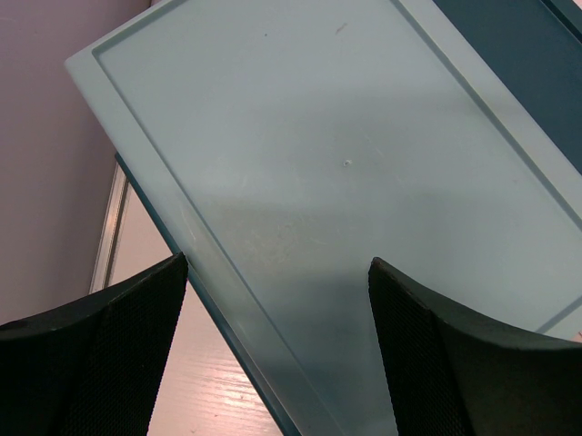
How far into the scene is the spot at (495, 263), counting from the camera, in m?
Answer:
0.152m
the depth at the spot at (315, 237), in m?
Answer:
0.156m
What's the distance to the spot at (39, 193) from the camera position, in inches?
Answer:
10.8in
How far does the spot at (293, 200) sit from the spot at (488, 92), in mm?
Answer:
102mm
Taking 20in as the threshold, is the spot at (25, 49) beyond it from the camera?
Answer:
nope
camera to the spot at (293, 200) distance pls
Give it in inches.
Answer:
6.2in
